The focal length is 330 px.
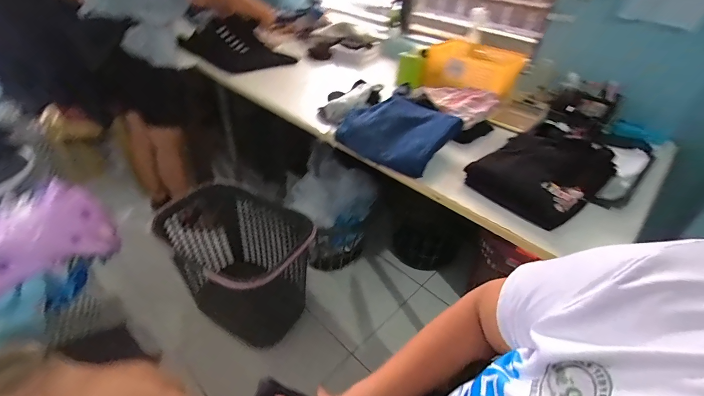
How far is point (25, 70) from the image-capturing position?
116.0 cm

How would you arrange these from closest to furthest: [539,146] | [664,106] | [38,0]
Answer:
[539,146], [664,106], [38,0]

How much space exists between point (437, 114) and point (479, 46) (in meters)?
0.374

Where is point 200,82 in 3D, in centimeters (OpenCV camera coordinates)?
(-54.6, -41.6, 119.8)

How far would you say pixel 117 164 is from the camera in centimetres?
165.1

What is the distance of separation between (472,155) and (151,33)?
3.478ft

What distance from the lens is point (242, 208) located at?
3.866 feet

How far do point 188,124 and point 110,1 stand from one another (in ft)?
1.473

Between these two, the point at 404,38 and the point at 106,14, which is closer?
the point at 106,14

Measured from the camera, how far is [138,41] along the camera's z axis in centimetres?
105.9

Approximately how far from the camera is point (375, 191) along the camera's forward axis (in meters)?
1.241

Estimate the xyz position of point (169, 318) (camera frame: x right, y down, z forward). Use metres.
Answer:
(-0.680, 0.449, 1.240)

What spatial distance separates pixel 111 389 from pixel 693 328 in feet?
2.357

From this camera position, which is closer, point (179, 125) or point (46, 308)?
point (46, 308)

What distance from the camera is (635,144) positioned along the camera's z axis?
851 millimetres

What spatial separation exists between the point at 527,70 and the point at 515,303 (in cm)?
98.3

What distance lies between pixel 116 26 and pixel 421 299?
140.9cm

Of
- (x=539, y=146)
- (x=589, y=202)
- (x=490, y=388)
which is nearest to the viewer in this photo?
(x=490, y=388)

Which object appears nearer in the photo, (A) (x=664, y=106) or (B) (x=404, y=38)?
(A) (x=664, y=106)

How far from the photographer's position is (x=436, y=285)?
1312 mm

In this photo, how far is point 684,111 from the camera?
1.012 meters

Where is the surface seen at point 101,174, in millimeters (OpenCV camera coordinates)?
(-1199, -111, 1596)

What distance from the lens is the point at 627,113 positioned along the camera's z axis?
1.031m
